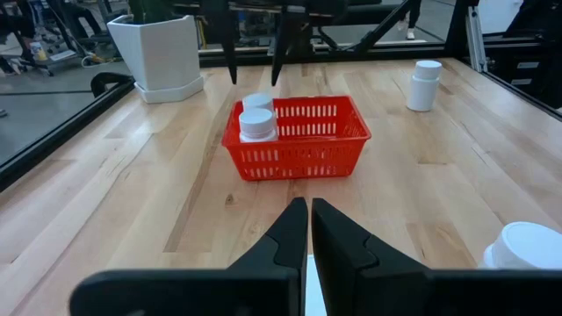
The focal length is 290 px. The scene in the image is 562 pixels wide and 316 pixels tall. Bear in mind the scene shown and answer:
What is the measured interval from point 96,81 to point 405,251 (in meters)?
0.634

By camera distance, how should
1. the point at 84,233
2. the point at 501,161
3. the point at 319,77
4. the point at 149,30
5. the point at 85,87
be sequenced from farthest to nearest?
the point at 85,87 > the point at 319,77 > the point at 149,30 > the point at 501,161 > the point at 84,233

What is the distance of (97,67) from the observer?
3.271 metres

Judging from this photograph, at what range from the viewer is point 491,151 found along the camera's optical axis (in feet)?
1.195

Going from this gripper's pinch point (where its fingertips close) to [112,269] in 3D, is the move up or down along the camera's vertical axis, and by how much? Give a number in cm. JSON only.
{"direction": "down", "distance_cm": 7.6}

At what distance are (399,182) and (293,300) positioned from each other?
0.316 metres

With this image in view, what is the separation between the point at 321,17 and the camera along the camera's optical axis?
304 mm

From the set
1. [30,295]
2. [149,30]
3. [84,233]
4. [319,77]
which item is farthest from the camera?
[319,77]

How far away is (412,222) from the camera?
274 millimetres

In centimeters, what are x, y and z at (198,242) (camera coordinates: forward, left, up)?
(26.4, 7.9, -7.6)

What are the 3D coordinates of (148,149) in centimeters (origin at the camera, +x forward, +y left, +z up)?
(40.5, 19.2, 1.6)

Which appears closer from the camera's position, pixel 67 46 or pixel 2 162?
pixel 2 162

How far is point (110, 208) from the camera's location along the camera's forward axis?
0.309m

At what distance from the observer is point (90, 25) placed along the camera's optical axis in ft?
10.909

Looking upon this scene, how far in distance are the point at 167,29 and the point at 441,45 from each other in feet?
2.095

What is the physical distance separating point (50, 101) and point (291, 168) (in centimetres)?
314.7

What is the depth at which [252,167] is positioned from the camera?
1.017ft

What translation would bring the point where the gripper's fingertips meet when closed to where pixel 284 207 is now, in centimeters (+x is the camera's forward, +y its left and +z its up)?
(18.5, 1.0, -2.9)

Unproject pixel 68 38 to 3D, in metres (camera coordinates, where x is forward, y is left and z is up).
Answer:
(3.259, 2.495, 1.422)

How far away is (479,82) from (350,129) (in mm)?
383

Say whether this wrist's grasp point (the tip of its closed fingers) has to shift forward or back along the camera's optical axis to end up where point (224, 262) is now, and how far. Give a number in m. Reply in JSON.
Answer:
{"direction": "forward", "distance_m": 0.135}

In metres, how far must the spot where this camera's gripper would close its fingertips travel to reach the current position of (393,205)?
0.212

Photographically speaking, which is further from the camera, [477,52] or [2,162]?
[477,52]

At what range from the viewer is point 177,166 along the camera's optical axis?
1.208 feet

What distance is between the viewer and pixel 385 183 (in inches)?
12.76

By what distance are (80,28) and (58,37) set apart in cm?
28.5

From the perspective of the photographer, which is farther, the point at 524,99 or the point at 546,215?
the point at 524,99
